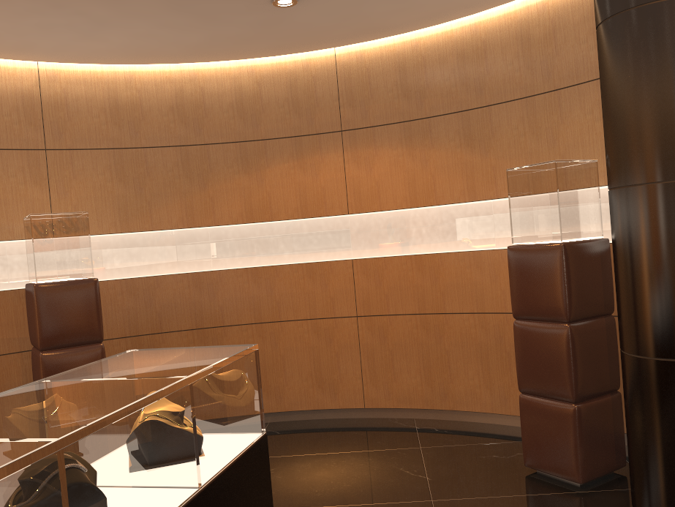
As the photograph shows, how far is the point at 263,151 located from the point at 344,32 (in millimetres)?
1293

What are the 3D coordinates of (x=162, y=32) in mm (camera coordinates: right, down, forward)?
(-1327, -1676, 4918)

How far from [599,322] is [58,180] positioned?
4.39 metres

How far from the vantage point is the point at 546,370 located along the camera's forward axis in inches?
159

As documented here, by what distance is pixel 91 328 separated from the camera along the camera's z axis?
4.80 metres

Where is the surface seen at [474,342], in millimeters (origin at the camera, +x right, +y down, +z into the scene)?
(1141, 740, 5386)

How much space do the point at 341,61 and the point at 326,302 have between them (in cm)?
215

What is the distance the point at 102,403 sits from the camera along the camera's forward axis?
182 centimetres

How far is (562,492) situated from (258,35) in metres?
3.96

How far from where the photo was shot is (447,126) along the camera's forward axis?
5.41 m

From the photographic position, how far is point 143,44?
5.15 m

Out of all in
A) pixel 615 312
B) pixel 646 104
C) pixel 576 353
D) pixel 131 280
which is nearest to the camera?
pixel 646 104

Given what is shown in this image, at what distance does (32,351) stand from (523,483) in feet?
12.0

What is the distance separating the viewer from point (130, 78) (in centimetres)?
575

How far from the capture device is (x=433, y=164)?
5.49 metres

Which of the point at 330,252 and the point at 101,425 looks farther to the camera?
the point at 330,252

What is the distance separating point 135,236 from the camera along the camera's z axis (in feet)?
18.9

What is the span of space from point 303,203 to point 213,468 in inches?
152

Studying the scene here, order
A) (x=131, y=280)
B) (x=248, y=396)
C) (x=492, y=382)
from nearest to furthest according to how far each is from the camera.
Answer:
(x=248, y=396)
(x=492, y=382)
(x=131, y=280)

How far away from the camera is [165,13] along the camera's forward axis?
4536 millimetres

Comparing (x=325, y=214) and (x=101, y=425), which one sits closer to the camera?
(x=101, y=425)

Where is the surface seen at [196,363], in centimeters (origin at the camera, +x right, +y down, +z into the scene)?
(-51, 40, 234)

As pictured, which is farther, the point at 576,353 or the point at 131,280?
the point at 131,280
